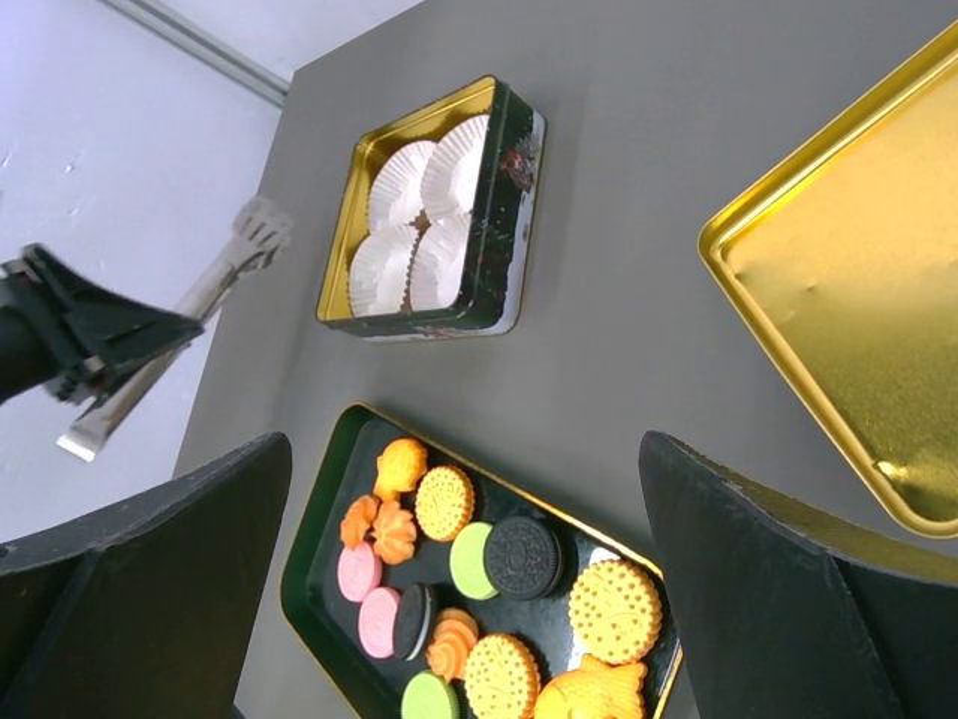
If the robot shifts sideways to the camera's left, does it go toward or away from the glossy black tray located at 318,613? Answer: toward
Would rotating the camera to the left push the glossy black tray located at 318,613 further from the centre of view? Answer: no
